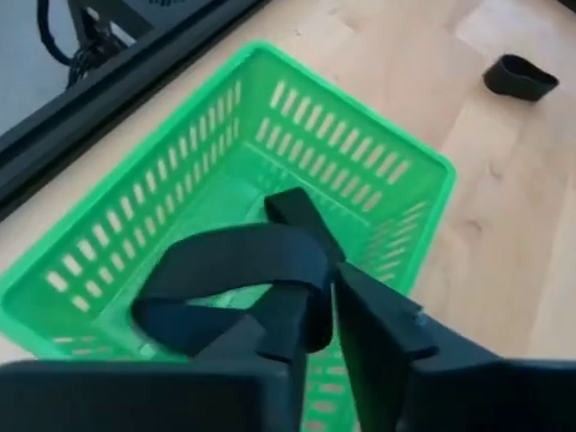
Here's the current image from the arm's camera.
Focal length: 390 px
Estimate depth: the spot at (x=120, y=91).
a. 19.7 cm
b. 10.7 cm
a
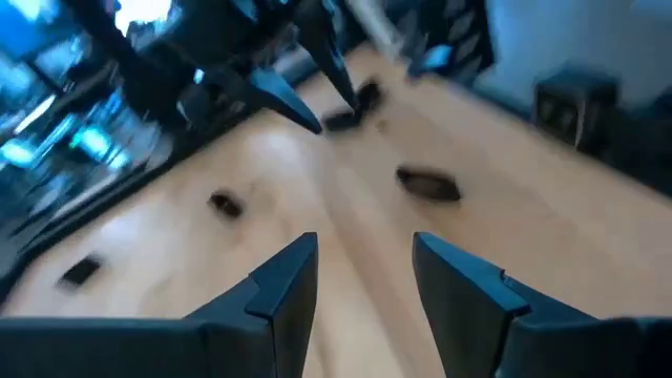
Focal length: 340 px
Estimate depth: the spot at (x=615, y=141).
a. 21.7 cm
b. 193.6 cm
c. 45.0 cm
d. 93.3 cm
a
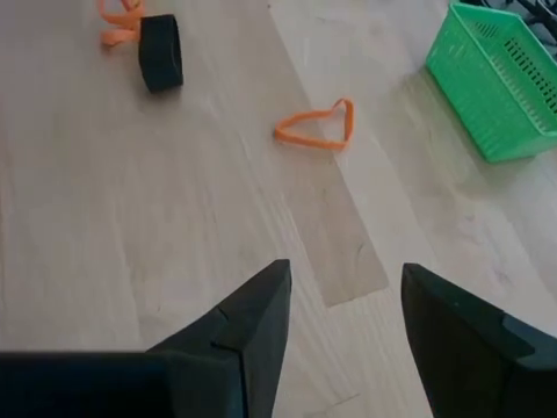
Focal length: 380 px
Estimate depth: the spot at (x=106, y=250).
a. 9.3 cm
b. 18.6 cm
b
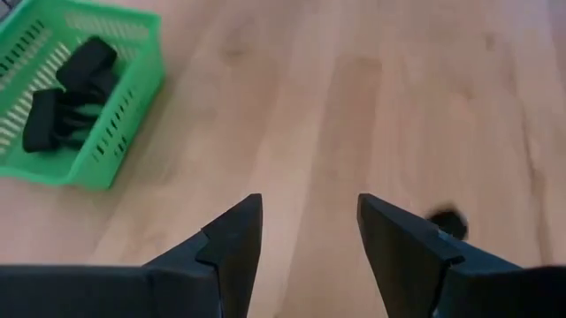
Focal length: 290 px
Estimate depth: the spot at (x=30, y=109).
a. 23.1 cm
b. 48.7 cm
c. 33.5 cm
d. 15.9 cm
a
